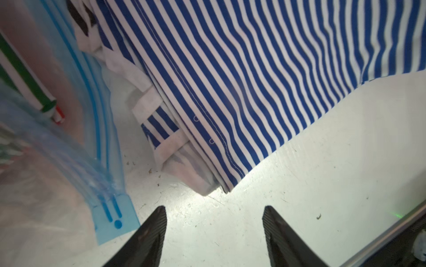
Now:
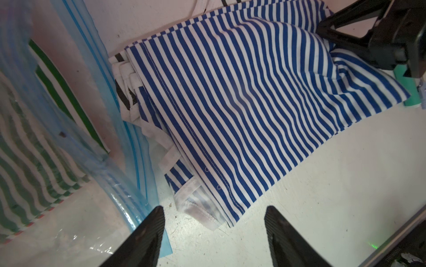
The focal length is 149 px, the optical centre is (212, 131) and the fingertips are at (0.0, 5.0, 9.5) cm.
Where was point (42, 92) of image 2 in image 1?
out of view
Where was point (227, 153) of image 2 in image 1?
[224, 99]
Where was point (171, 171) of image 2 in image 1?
[149, 120]
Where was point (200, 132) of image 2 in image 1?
[187, 69]
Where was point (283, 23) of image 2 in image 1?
out of view
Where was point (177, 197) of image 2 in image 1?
[158, 154]
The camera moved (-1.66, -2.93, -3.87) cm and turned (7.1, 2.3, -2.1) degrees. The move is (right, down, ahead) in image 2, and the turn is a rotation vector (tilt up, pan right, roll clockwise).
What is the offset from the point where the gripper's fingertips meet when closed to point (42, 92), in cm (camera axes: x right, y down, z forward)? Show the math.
In image 1: out of view, so can't triangulate
Depth ≈ 10.4 cm
Right of the camera ≈ -11.9 cm
Down from the camera ≈ -2.5 cm
Offset = (right, down, depth) − fingertips = (-11.9, -2.5, 10.4) − (0.0, 5.0, 9.5) = (-11.9, -7.5, 0.9) cm
Would closing now pinch that exact spot? no
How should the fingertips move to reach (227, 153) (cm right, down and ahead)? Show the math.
In image 1: (224, 99)
Lens distortion: small, but non-square pixels can throw off triangulation
Depth ≈ 16.2 cm
Right of the camera ≈ 1.5 cm
Down from the camera ≈ 2.2 cm
Offset = (right, down, depth) − fingertips = (1.5, 2.2, 16.2) − (0.0, 5.0, 9.5) = (1.5, -2.8, 6.7) cm
Would closing now pinch that exact spot? no
